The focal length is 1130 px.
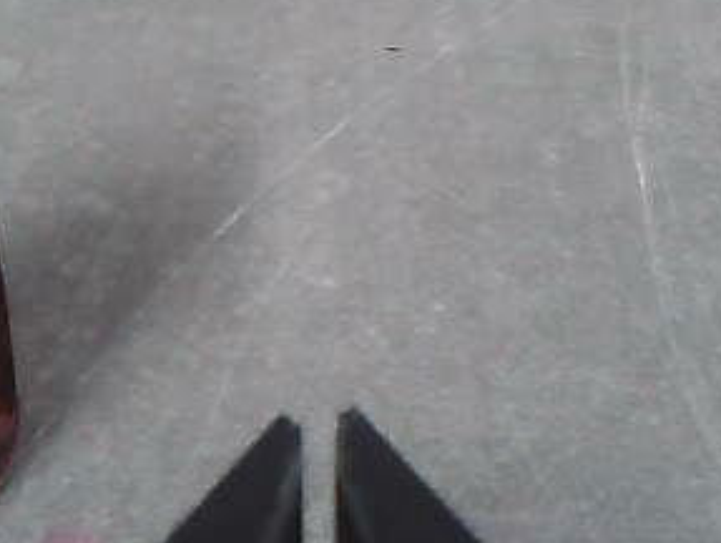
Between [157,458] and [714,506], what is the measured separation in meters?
0.131

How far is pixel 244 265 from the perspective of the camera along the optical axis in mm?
331

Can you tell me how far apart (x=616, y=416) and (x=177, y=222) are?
5.53 inches

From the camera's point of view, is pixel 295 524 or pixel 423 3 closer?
pixel 295 524

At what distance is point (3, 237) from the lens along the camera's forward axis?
332 mm

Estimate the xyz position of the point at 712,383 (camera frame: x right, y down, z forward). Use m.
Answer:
(0.093, 0.029, 0.308)

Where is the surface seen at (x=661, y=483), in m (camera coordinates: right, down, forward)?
(0.072, 0.050, 0.279)

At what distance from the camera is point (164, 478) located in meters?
0.267

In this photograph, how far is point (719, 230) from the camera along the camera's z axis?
36.4cm

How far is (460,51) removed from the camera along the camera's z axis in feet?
1.465

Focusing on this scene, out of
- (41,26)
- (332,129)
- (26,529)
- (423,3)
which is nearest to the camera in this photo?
(26,529)

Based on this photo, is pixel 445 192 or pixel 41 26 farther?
pixel 41 26

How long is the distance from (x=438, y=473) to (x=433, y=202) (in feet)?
0.372

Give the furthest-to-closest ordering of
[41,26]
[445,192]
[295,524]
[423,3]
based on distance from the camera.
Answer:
[423,3] → [41,26] → [445,192] → [295,524]

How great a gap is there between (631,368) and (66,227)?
0.168m

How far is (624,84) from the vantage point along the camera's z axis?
1.430 feet

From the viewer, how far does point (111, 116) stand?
38.8cm

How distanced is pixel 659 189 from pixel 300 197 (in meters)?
0.120

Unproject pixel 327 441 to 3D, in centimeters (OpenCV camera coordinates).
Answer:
(-0.8, 4.1, 28.1)

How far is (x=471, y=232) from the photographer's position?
13.87 inches

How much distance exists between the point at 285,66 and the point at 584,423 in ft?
0.645

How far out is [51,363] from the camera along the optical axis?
293mm

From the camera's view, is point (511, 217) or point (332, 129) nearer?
point (511, 217)
